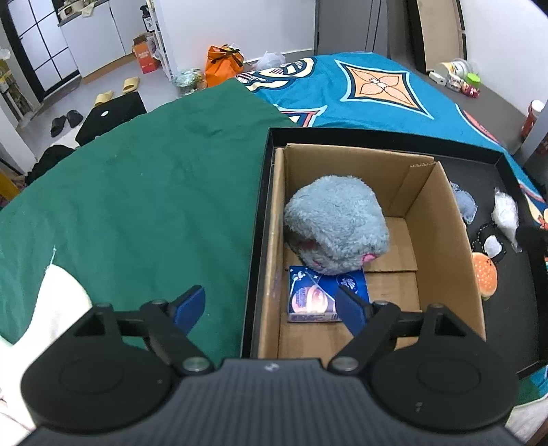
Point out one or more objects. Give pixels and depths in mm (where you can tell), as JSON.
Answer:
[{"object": "burger plush", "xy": [485, 276], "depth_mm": 197}, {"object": "fluffy grey-blue plush", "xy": [337, 225], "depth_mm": 185}, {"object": "black tray", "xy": [514, 329]}, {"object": "white cloth", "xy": [55, 309]}, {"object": "green cloth", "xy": [137, 192], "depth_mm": 330}, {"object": "cardboard box", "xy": [442, 220], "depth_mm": 184}]

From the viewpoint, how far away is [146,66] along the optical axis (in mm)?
1465

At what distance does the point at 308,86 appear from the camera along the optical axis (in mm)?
429

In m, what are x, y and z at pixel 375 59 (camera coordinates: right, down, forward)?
(0.267, -0.425, 0.499)

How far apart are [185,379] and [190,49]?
1.51 m

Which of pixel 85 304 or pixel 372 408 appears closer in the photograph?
pixel 372 408

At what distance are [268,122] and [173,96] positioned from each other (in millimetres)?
1175

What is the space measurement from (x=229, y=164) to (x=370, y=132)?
20.3cm

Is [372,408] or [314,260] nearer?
[372,408]

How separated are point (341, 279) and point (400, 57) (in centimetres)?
72.7

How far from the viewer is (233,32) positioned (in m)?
1.10

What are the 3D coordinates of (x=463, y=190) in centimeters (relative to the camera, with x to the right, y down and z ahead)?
(28.3, -5.4, 28.8)

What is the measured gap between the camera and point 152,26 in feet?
3.44

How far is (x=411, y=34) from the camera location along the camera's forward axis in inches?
19.59

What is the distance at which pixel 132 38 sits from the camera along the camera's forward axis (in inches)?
62.15

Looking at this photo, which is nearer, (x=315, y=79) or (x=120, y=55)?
(x=315, y=79)

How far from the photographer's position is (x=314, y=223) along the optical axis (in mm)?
192

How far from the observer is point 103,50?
1.53 m
